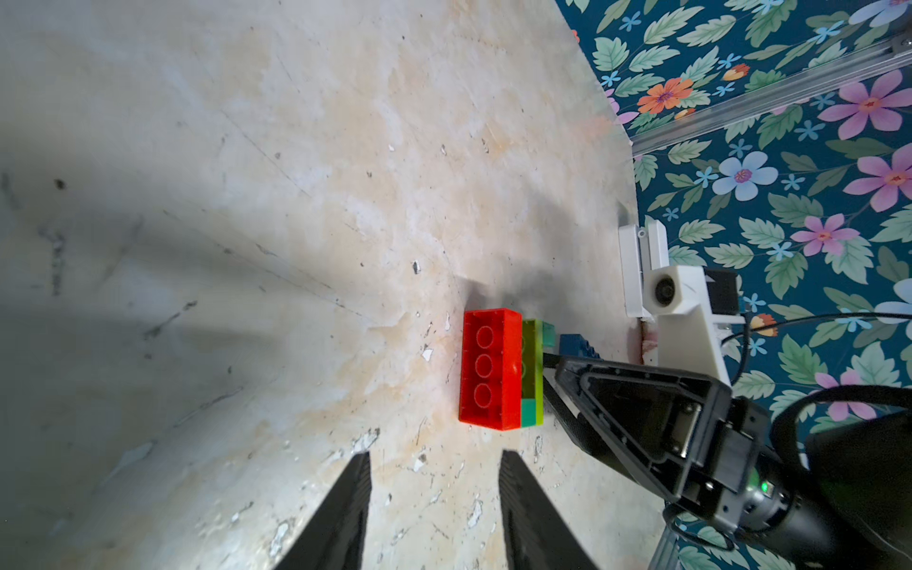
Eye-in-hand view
Where does the red brick near (x=486, y=369) sit, left or right, with respect to the gripper?
=> right
how far is the red brick near (x=486, y=369) in front of gripper along the direction its pointing
I need it in millimeters. No need to be exact. Leave out the unit.
=> 83
